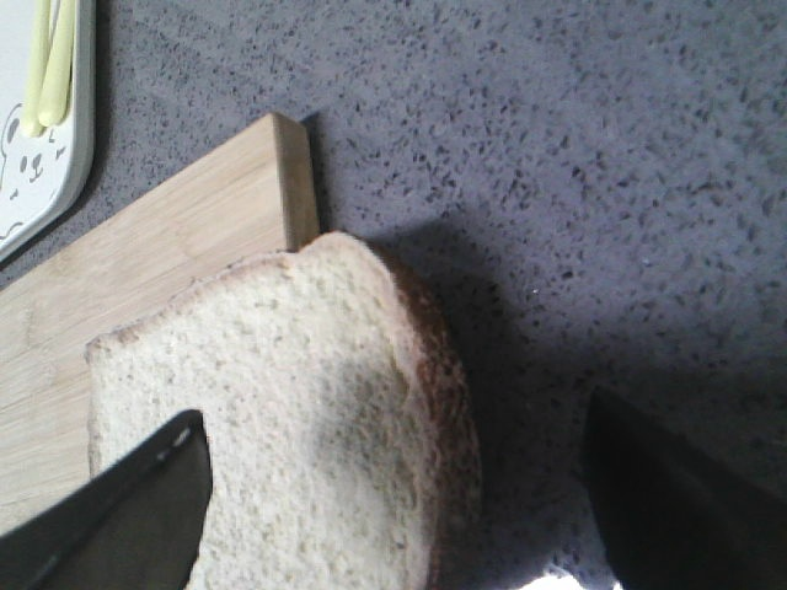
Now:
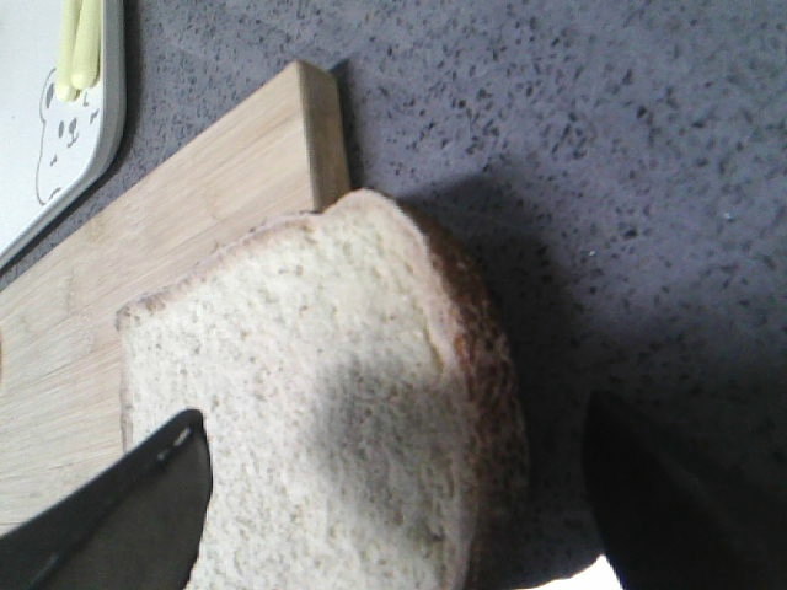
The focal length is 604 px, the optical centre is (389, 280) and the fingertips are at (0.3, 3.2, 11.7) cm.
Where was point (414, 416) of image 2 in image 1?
[380, 436]
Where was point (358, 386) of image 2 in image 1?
[329, 410]
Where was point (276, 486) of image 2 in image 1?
[248, 506]
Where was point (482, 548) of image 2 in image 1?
[441, 552]
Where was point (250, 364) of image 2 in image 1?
[224, 392]
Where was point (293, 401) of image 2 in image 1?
[266, 426]
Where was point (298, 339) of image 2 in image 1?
[272, 368]
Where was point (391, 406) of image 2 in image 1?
[360, 427]
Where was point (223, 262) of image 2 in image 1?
[199, 296]
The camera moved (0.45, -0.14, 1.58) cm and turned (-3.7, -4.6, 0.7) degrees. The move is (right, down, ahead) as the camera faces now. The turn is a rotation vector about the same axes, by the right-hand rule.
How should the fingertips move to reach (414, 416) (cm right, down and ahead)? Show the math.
Match in image 1: (380, 436)
Lens distortion: small
Without the rotation = (380, 436) rotated by (3.7, 4.6, -0.7) degrees = (430, 395)
Parallax in y = 395 - 416 = -21 px
Pixels from centre = 395 - 280 = 115 px
Depth = (focal length × move down - pixels from centre × move ahead) / parallax = (604 × (-0.14) - 115 × 1.58) / (-21) = (-84.56 - 181.7) / (-21) = -266.26 / (-21) = 12.7 cm
Right of the camera = (x - centre x) × depth / focal length = (414 - 389) × 12.7 / 604 = 0.5 cm
Down from the camera = (y - centre y) × depth / focal length = (416 - 280) × 12.7 / 604 = 2.9 cm
From the fingertips = (right, down, depth) - fingertips = (0.5, 2.9, 12.7) - (0.3, 3.2, 11.7) = (0.2, -0.3, 1.0) cm
Would closing now pinch that exact spot? maybe
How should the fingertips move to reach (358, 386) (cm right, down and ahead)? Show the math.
Match in image 1: (329, 410)
Lens distortion: small
Without the rotation = (329, 410) rotated by (3.7, 4.6, -0.7) degrees = (379, 370)
Parallax in x = 379 - 358 = 21 px
Pixels from centre = 379 - 389 = -10 px
Depth = (focal length × move right - pixels from centre × move ahead) / parallax = (604 × 0.45 - (-10) × 1.58) / 21 = (271.8 - (-15.8)) / 21 = 287.6 / 21 = 13.7 cm
Right of the camera = (x - centre x) × depth / focal length = (358 - 389) × 13.7 / 604 = -0.7 cm
Down from the camera = (y - centre y) × depth / focal length = (386 - 280) × 13.7 / 604 = 2.4 cm
From the fingertips = (right, down, depth) - fingertips = (-0.7, 2.4, 13.7) - (0.3, 3.2, 11.7) = (-1.0, -0.8, 2.0) cm
Would closing now pinch that exact spot? no
